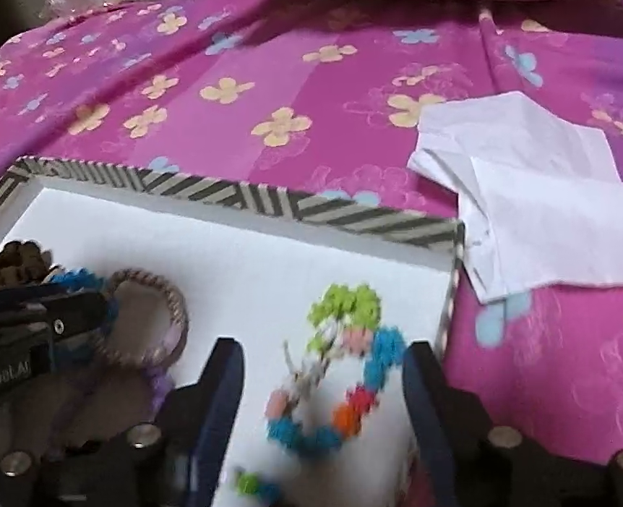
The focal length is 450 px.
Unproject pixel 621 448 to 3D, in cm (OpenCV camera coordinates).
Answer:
(12.4, 8.0, 13.4)

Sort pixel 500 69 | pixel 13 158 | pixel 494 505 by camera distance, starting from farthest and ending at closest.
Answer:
pixel 13 158 → pixel 500 69 → pixel 494 505

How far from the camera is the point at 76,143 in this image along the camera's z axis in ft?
1.175

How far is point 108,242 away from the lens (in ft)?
0.857

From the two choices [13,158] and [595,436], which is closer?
[595,436]

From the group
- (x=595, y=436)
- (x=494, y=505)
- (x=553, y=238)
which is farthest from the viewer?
(x=553, y=238)

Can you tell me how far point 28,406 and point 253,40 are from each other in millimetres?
373

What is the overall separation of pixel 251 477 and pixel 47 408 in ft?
0.396

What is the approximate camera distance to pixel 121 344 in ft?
0.693

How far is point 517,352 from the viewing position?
0.162m

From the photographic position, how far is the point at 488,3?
13.76 inches

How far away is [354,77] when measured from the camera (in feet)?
1.066

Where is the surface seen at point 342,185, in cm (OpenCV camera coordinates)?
(1.8, -3.9, 25.5)

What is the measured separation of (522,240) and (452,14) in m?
0.292

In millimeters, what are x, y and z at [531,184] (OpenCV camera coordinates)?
(107, -33, 195)

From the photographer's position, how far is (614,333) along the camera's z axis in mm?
164

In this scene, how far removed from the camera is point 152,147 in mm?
321

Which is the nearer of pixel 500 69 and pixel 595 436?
pixel 595 436

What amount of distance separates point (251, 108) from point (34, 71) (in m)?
0.455

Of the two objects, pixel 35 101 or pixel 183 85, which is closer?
pixel 183 85

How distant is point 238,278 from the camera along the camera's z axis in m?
0.224

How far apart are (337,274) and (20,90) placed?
56.9cm

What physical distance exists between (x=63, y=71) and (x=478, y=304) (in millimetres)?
581
